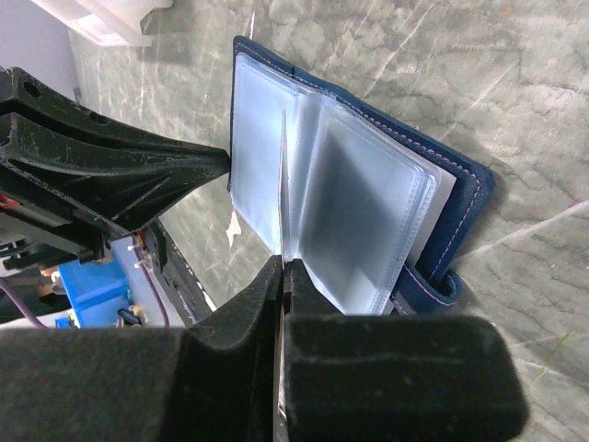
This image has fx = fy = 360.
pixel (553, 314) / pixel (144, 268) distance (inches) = 22.4
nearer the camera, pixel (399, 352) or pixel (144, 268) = pixel (399, 352)
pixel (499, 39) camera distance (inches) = 4.0
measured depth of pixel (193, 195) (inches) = 12.9
